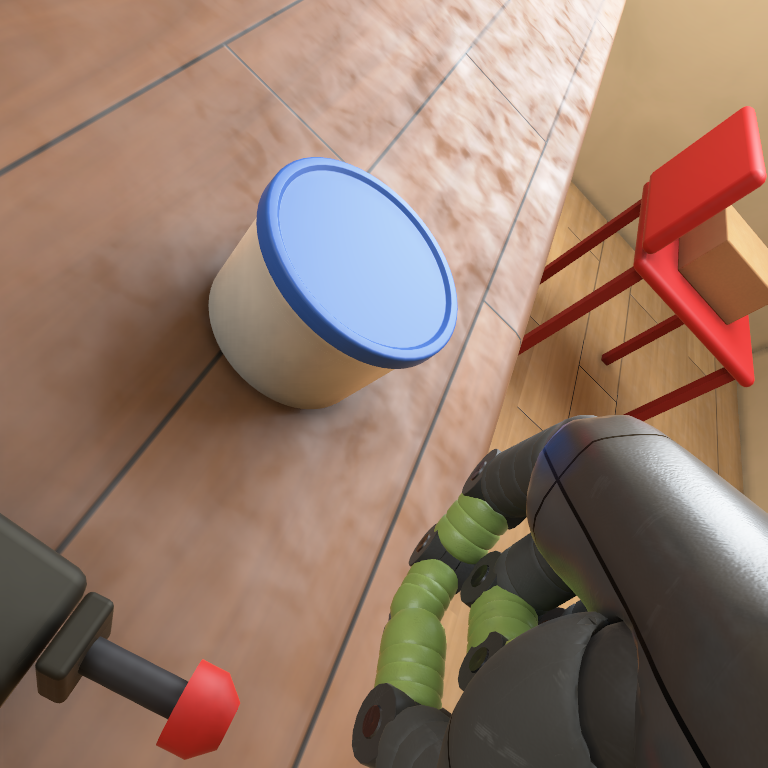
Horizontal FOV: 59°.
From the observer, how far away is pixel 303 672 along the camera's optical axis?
0.922 feet

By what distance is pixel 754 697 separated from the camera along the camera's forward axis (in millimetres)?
70

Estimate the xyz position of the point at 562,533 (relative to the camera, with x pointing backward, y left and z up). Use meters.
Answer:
(-0.115, -0.030, -0.025)

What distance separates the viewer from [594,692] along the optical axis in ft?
0.29

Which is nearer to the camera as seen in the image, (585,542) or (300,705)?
(585,542)

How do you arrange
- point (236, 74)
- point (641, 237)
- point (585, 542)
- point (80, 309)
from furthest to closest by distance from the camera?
point (641, 237), point (236, 74), point (80, 309), point (585, 542)

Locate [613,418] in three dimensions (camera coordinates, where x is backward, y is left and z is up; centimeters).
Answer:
(-13.5, -4.5, -0.7)

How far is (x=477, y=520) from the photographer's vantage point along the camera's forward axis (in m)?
0.18

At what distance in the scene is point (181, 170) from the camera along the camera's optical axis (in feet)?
1.19

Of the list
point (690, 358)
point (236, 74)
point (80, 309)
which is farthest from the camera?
point (690, 358)

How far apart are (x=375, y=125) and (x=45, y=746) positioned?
1.421 feet

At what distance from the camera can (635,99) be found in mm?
2443

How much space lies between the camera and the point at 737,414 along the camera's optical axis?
107.44 inches

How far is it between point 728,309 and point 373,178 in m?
1.56

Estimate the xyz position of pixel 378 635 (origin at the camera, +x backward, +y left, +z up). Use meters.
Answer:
(-0.312, 0.003, -0.115)

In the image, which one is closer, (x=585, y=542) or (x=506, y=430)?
(x=585, y=542)

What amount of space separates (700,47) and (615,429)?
2.63 metres

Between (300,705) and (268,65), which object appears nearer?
(300,705)

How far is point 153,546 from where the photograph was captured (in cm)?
26.5

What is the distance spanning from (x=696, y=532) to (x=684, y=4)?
2.63m

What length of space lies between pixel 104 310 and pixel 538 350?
1.78 m

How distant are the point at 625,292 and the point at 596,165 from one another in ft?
1.68

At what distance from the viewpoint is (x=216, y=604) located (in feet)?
0.89
